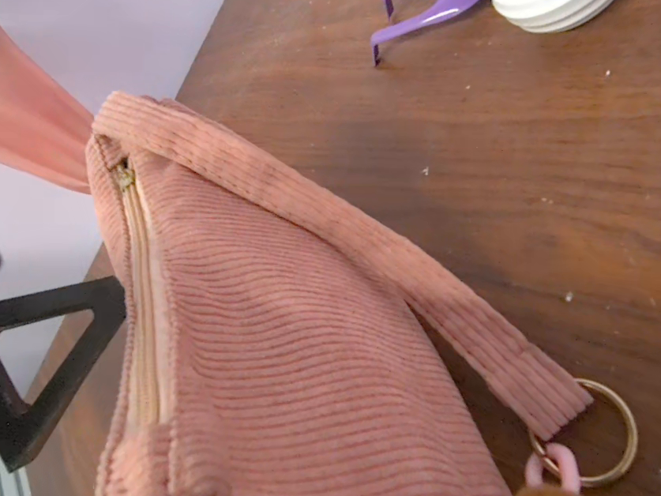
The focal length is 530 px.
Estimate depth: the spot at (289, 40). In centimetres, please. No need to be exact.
54 cm

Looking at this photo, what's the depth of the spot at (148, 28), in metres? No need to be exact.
0.70 m

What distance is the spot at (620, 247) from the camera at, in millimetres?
221 mm

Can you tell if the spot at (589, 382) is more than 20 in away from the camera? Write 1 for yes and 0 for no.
0

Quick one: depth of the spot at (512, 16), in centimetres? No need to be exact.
27 cm

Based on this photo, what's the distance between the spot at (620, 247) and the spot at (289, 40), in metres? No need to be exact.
0.40 m

